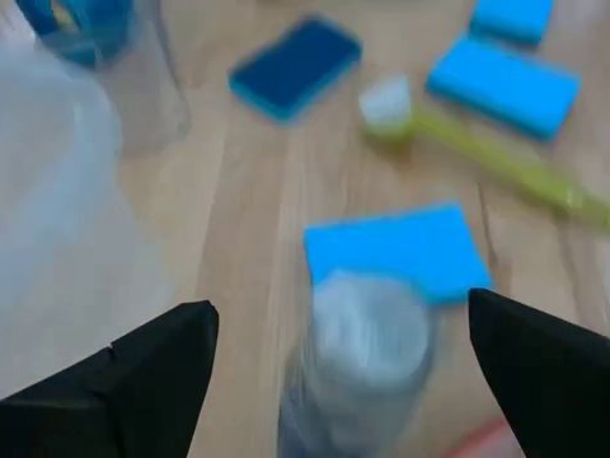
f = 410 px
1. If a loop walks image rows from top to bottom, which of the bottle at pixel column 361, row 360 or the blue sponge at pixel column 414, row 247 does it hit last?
The bottle
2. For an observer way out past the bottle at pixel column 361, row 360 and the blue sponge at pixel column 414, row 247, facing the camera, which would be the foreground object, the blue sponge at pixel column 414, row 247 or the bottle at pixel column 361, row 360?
The blue sponge
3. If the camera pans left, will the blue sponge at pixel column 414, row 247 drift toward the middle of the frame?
No
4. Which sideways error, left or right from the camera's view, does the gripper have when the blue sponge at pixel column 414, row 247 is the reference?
Left
